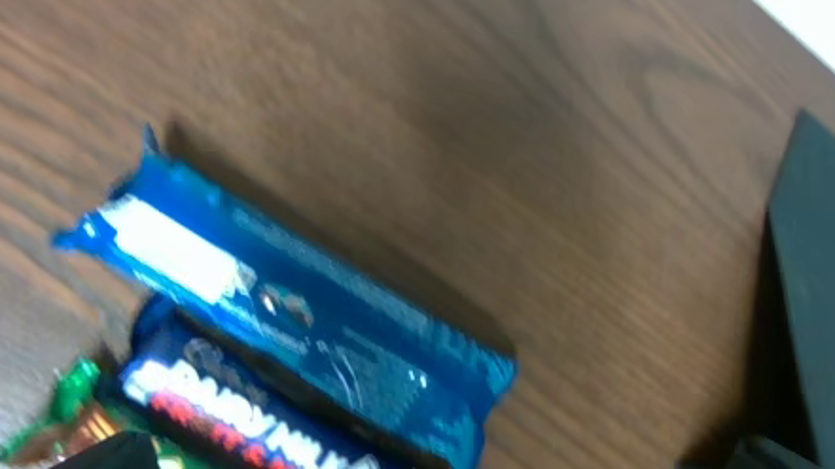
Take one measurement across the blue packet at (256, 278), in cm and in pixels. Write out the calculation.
Physical span ≈ 16.0 cm
Edge pixels: (112, 193), (487, 414)
Span in pixels = √((487 - 112)² + (414 - 193)²) = 435 px
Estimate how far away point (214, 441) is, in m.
0.222
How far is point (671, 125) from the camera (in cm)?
34.6
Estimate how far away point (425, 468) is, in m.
0.246
